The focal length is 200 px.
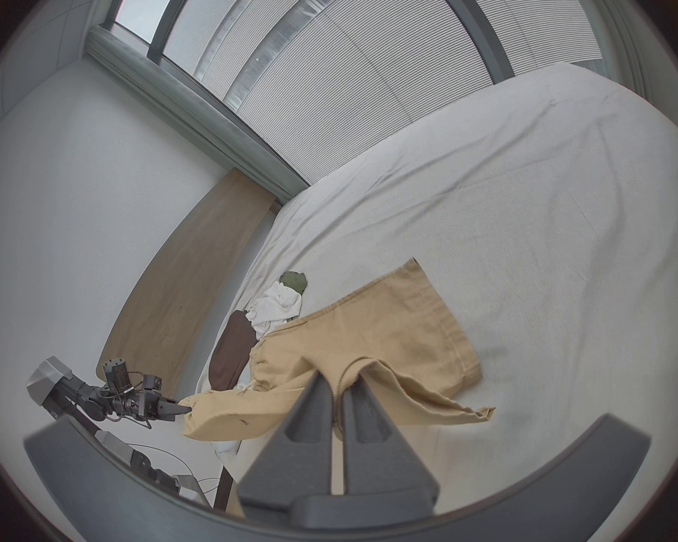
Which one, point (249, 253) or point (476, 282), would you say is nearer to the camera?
point (476, 282)

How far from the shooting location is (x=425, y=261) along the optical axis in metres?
0.349

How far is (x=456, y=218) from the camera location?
1.132 ft

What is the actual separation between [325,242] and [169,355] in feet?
2.996

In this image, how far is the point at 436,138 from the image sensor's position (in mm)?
547

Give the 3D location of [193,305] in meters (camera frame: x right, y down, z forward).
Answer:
(-0.745, 0.183, 0.853)

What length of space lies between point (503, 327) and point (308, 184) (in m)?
1.393

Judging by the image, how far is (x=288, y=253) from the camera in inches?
32.02

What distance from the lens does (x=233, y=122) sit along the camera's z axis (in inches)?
37.99

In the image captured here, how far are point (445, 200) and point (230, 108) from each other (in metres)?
1.438

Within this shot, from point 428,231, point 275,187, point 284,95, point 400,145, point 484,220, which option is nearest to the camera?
point 484,220

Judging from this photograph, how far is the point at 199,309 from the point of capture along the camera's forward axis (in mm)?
870

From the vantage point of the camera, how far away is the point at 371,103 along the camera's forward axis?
2.732 feet

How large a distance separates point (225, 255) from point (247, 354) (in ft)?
2.363

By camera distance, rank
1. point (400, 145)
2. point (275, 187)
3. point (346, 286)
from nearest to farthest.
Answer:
1. point (346, 286)
2. point (400, 145)
3. point (275, 187)

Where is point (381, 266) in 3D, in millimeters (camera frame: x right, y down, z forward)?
(92, -9, 419)

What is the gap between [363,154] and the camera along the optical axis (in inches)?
36.40

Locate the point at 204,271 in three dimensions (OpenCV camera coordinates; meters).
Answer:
(-0.728, 0.009, 0.936)

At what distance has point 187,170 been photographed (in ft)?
3.302

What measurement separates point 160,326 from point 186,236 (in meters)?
0.493

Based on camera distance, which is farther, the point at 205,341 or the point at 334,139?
the point at 334,139

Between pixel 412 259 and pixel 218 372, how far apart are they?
0.694m

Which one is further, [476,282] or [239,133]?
[239,133]
